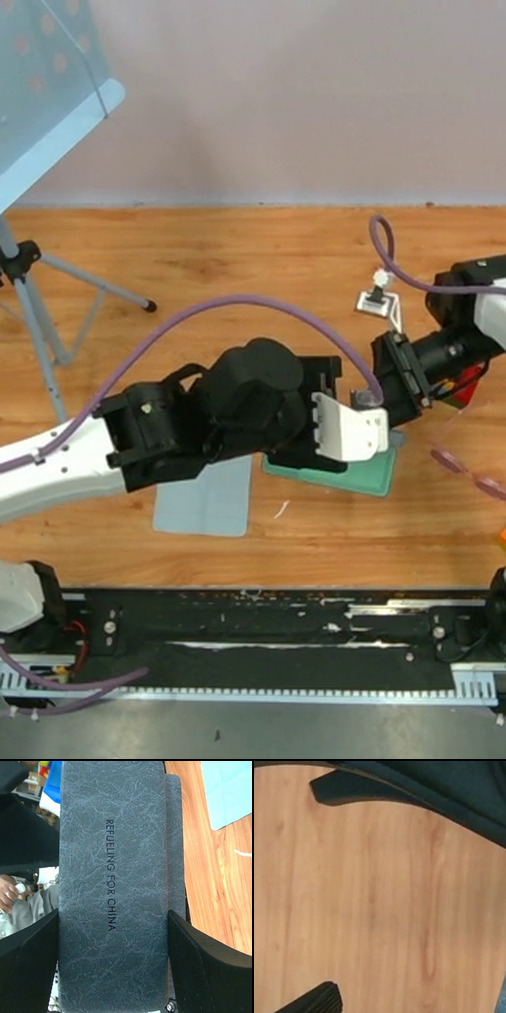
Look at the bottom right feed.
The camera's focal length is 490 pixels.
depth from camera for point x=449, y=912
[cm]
45.5 centimeters
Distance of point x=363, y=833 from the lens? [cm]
54.4 centimeters
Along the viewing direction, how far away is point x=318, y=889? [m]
0.590 meters
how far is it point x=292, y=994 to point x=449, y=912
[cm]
25.7 centimeters
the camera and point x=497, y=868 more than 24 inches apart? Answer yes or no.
no
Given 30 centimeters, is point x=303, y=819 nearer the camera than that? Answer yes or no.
no
